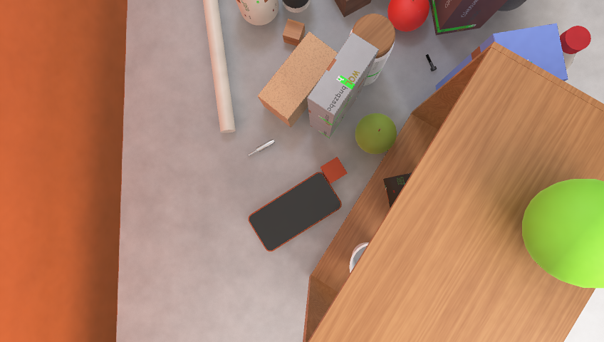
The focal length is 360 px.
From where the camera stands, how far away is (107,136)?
781mm

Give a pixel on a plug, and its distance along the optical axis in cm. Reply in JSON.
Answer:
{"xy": [263, 147], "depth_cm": 59.4}

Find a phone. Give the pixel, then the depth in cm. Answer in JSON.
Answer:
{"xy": [294, 211], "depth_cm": 58.6}

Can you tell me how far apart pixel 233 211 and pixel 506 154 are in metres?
0.418

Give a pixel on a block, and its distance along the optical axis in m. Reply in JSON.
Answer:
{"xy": [293, 32], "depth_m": 0.583}

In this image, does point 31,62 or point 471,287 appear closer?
point 471,287

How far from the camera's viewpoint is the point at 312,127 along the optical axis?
600 mm

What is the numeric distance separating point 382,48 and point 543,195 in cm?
27.6

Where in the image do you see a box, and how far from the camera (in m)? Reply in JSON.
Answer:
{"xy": [297, 79], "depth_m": 0.537}

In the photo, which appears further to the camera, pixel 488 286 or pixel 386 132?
pixel 386 132

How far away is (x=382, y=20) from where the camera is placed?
46.9 centimetres

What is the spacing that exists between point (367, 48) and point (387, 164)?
223mm

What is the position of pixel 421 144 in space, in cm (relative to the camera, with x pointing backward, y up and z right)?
(-58.6, 4.2, 19.5)

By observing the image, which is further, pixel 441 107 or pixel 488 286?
pixel 441 107

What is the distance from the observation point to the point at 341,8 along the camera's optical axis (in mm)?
599

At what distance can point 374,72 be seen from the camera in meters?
0.533

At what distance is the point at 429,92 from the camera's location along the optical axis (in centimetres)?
59.6

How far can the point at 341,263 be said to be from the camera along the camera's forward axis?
58.1 centimetres

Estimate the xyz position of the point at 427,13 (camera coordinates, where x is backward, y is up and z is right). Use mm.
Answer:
(-561, 247, 197)

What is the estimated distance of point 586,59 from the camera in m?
0.588

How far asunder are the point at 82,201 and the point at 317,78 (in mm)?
519
